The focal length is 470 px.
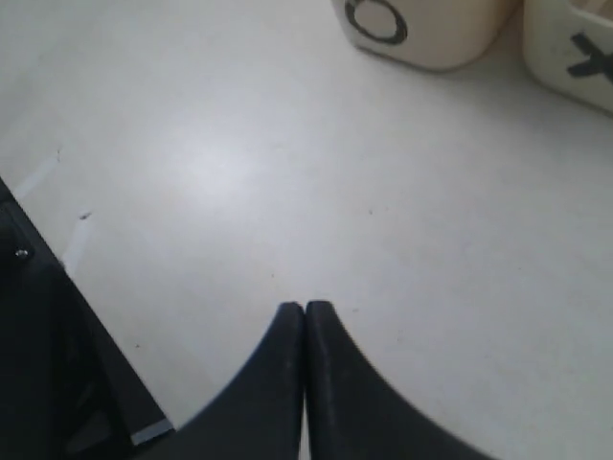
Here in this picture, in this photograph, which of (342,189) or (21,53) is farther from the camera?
(21,53)

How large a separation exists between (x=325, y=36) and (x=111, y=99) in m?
0.27

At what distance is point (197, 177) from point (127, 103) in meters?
0.15

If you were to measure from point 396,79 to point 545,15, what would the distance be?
0.15m

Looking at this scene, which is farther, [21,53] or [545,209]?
[21,53]

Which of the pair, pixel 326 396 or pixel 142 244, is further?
pixel 142 244

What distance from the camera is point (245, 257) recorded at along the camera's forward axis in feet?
1.39

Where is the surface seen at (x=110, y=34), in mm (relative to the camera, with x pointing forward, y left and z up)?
(619, 252, 229)

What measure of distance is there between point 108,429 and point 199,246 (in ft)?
0.90

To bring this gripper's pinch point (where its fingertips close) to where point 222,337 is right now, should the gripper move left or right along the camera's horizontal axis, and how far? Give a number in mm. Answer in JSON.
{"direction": "left", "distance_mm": 68}

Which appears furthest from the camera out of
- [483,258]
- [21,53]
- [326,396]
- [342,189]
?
[21,53]

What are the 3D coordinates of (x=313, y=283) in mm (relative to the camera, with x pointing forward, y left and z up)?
(394, -8, -61)

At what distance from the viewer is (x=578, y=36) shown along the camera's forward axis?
317 mm

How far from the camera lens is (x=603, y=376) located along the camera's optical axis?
0.31 m

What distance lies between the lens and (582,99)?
1.213ft

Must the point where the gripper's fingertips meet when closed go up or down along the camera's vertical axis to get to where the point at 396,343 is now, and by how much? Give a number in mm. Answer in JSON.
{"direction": "down", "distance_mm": 68}

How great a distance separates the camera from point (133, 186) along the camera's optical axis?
19.60 inches

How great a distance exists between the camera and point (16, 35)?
690 mm

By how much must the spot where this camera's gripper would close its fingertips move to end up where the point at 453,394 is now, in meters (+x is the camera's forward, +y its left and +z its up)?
(0.209, -0.104, -0.095)

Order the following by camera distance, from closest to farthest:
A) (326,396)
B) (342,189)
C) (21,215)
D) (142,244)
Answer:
(326,396), (342,189), (142,244), (21,215)

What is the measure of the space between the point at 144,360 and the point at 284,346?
0.36m

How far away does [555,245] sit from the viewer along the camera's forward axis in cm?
35.0

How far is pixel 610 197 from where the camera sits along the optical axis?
1.157 ft

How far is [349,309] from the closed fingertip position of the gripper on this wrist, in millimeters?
263

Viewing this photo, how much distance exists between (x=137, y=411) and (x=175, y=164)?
0.28 meters

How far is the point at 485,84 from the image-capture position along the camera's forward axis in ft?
1.38

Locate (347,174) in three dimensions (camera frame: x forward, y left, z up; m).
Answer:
(0.427, -0.039, 0.032)
